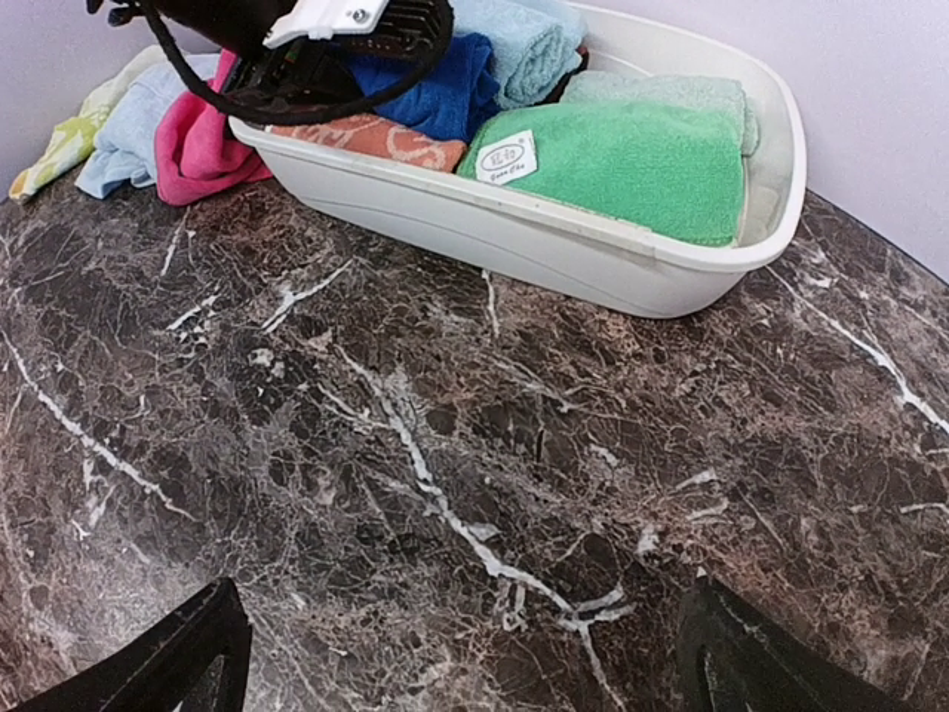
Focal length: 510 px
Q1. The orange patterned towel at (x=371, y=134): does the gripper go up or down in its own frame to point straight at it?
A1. up

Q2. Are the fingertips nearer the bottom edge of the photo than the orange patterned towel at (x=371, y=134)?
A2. yes

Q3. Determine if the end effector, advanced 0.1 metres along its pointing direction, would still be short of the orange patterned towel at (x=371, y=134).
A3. yes

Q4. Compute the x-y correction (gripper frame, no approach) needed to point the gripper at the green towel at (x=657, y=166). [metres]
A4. 0.093 to the right, then 0.075 up

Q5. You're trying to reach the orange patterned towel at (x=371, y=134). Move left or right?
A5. left

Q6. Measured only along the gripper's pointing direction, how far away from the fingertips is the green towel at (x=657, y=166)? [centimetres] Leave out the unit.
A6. 17.5

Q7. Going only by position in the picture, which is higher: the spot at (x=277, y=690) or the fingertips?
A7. the fingertips

